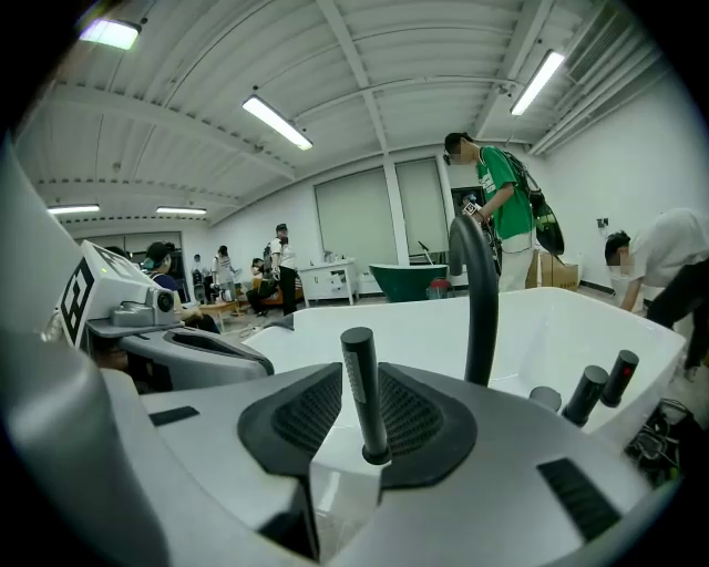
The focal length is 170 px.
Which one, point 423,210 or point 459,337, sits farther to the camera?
point 423,210

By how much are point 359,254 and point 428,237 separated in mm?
1437

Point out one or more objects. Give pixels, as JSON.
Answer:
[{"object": "green shirt", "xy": [512, 214]}, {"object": "curved black spout", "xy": [478, 298]}]

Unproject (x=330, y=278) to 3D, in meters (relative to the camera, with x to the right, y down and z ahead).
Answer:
(-0.497, -0.062, 3.069)

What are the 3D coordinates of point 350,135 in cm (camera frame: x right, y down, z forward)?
(-11.7, -251.0, 232.4)

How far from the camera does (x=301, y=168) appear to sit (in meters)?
3.088

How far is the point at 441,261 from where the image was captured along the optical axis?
10.215 feet

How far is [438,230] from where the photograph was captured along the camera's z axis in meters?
3.009

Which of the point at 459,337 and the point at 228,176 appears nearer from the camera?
the point at 459,337

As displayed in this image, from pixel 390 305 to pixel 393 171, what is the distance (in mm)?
3058

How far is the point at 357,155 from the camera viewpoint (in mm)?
2752

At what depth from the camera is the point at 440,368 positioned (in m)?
0.753

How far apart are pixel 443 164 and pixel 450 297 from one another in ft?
8.440

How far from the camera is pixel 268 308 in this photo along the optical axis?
11.520 ft

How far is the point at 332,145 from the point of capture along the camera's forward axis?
253.8 centimetres

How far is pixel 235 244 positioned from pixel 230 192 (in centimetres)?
159.1

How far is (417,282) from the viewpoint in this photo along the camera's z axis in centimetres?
244.6

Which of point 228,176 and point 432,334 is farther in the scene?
point 228,176
